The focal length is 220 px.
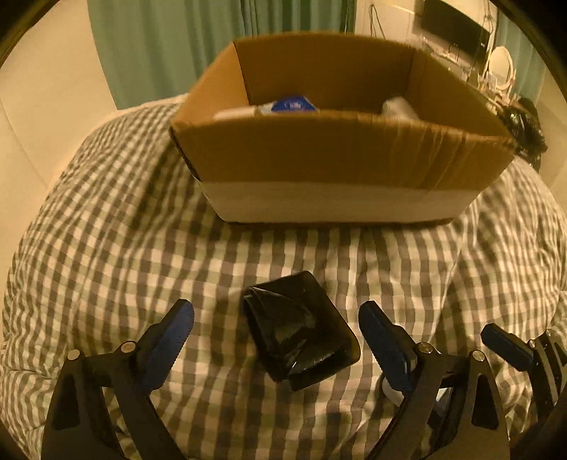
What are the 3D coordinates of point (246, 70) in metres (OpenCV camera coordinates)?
(-0.033, -0.200, 0.195)

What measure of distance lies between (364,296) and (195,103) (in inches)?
6.72

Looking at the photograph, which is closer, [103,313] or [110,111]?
[103,313]

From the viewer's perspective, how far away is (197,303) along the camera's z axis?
0.147m

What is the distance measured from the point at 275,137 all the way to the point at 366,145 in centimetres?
4.2

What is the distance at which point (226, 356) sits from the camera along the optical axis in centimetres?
13.5

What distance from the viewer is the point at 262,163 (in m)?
0.105

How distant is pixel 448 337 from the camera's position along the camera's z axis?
119 mm

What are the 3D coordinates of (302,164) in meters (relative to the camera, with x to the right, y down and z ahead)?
(0.013, -0.039, 0.103)

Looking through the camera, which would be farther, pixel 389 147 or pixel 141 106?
pixel 141 106

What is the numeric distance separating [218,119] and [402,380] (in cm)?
12.9

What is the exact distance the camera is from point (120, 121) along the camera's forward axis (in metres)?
0.277

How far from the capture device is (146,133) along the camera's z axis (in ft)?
0.787

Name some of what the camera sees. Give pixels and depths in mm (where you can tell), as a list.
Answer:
- checked bedcover (106, 219): 171 mm
- cream wall (43, 78)
- open cardboard box (337, 156): 96 mm

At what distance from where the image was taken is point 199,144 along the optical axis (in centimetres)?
9.4

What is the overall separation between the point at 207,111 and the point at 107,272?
159 mm

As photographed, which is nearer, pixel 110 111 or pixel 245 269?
pixel 245 269

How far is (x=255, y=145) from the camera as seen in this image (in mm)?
94
